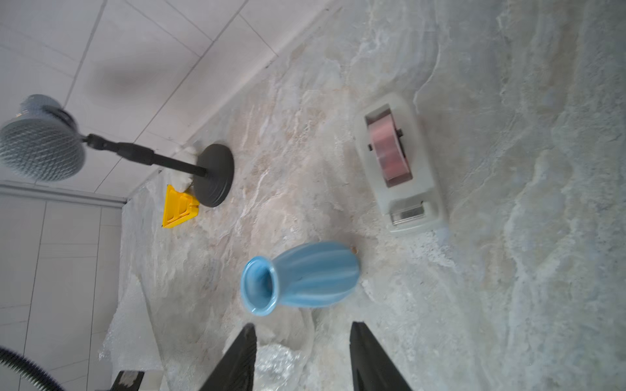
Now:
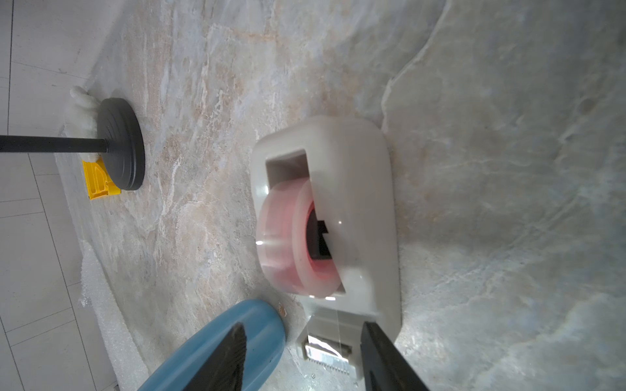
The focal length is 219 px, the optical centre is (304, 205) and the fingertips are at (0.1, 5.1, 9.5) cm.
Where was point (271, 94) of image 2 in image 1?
[346, 113]
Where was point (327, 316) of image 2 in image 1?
[400, 207]
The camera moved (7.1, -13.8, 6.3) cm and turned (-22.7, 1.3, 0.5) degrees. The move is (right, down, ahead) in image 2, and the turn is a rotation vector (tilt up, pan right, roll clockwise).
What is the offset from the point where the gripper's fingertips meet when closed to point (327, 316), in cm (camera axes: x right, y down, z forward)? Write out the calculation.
In image 1: (400, 207)
Lens distortion: small
Without the rotation = (400, 207) rotated by (22.7, -1.3, -0.5) degrees = (401, 115)
Disparity in y = 115 − 316 = -201 px
Pixels from centre = 115 − 205 = -90 px
Depth = (focal length × move down − pixels from centre × move ahead) / disparity = (219 × (-13.8) − (-90) × 6.3) / (-201) = (-3022.2 − (-567)) / (-201) = -2455.2 / (-201) = 12.2 cm
Right of the camera ≈ 1.3 cm
Down from the camera ≈ 5.8 cm
From the fingertips = (right, down, depth) − fingertips = (1.3, 5.8, 12.2) − (0.1, 5.1, 9.5) = (1.2, 0.7, 2.7) cm
Is that point where the fingertips would close? no
